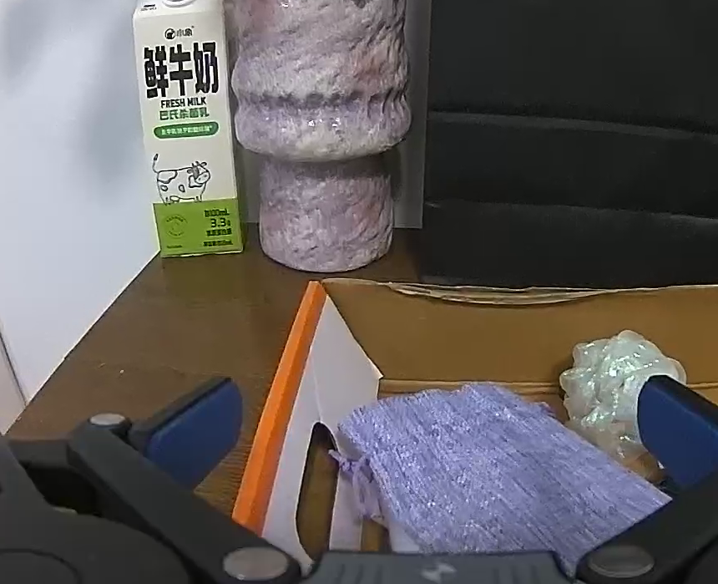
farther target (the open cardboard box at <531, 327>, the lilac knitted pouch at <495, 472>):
The open cardboard box.
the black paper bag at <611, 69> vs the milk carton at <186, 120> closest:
The black paper bag.
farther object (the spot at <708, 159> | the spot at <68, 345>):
The spot at <68, 345>.
